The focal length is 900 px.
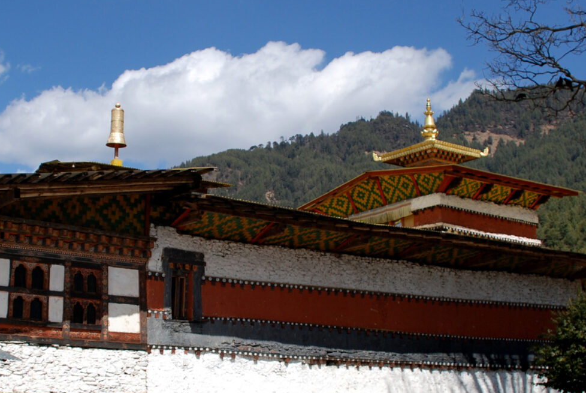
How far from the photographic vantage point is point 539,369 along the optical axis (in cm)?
2095

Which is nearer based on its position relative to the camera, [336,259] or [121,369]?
[121,369]

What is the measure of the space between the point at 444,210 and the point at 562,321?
250 inches

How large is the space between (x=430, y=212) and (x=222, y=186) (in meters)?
11.1

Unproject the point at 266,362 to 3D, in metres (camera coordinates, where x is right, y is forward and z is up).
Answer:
(-0.49, 16.76, -3.09)

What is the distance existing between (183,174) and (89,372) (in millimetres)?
3558

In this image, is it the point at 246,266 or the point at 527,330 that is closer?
the point at 246,266

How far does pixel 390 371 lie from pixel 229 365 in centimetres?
413

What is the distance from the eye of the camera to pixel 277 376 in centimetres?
1684

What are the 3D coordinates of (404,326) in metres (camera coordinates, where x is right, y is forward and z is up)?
(2.37, 19.50, -2.77)

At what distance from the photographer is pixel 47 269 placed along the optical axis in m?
14.4

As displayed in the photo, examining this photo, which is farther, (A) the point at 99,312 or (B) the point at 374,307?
(B) the point at 374,307

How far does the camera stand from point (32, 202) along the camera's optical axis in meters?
14.3

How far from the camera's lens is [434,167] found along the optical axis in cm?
2491

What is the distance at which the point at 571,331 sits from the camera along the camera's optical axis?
18.8 m

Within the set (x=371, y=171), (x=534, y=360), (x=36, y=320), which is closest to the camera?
(x=36, y=320)

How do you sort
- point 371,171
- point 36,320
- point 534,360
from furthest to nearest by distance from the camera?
1. point 371,171
2. point 534,360
3. point 36,320

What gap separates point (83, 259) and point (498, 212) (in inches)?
594

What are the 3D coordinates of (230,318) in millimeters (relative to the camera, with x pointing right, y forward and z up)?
(-1143, 16501, -2240)

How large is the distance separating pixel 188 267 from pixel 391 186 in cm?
1099

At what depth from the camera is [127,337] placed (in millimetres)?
14944

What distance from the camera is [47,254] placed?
1437 cm

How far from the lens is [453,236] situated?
19.7 metres
